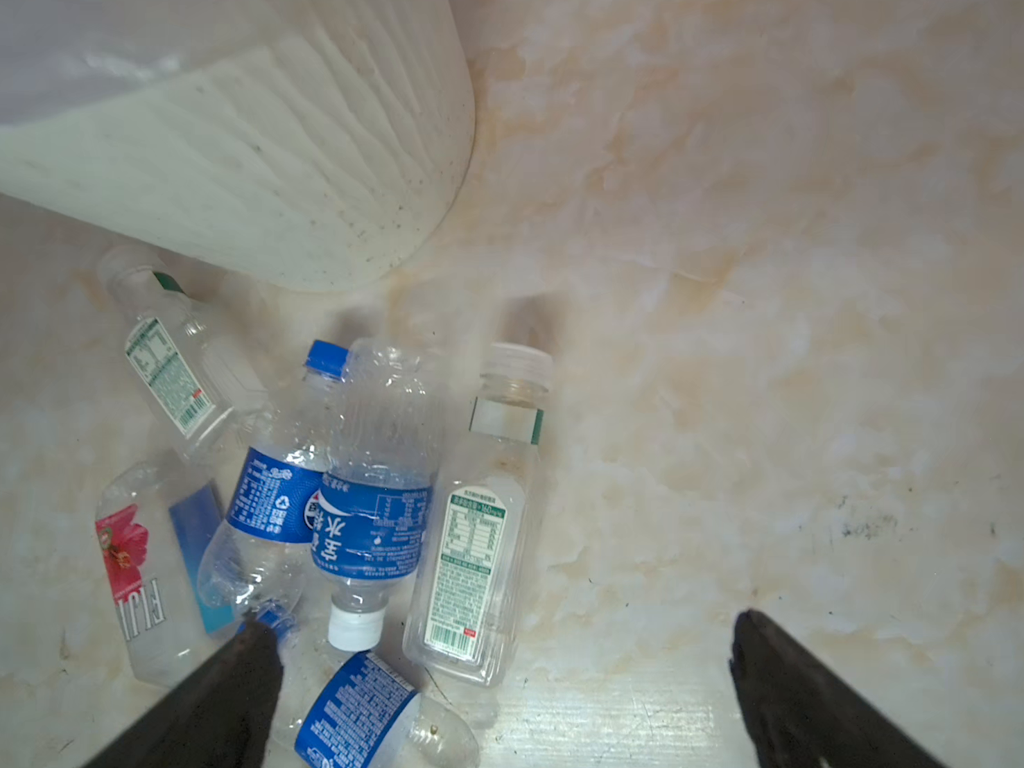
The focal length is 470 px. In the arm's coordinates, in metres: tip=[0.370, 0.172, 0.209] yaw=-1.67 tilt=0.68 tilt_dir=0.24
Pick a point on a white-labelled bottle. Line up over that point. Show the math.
White-labelled bottle: pixel (478, 527)
Going straight down, the gripper lands at: (581, 518)
Offset right in the picture ≈ -0.046 m
Offset up in the picture ≈ 0.001 m
Picture right, in the arm's axes = (cos(yaw), sin(yaw)) = (cos(-1.67), sin(-1.67)) = (-0.099, -0.995)
Picture up, in the arm's axes = (-sin(yaw), cos(yaw)) = (0.995, -0.099)
Move = offset right × picture right + offset up × picture up = -0.046 × (-0.099, -0.995) + 0.001 × (0.995, -0.099) = (0.006, 0.046) m
Target = tip + move = (0.370, 0.172) + (0.006, 0.046) = (0.376, 0.218) m
Distance to move = √(0.006² + 0.046²) = 0.046 m
Lined up before moving (within 0.02 m)? 0.046 ≥ 0.02, so no
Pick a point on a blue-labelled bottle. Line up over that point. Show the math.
Blue-labelled bottle: pixel (372, 513)
Going straight down, the gripper lands at: (581, 518)
Offset right in the picture ≈ -0.105 m
Offset up in the picture ≈ 0.007 m
Picture right, in the arm's axes = (cos(yaw), sin(yaw)) = (cos(-1.67), sin(-1.67)) = (-0.099, -0.995)
Picture up, in the arm's axes = (-sin(yaw), cos(yaw)) = (0.995, -0.099)
Move = offset right × picture right + offset up × picture up = -0.105 × (-0.099, -0.995) + 0.007 × (0.995, -0.099) = (0.017, 0.104) m
Target = tip + move = (0.370, 0.172) + (0.017, 0.104) = (0.387, 0.276) m
Distance to move = √(0.017² + 0.104²) = 0.105 m
Lined up before moving (within 0.02 m)? 0.105 ≥ 0.02, so no
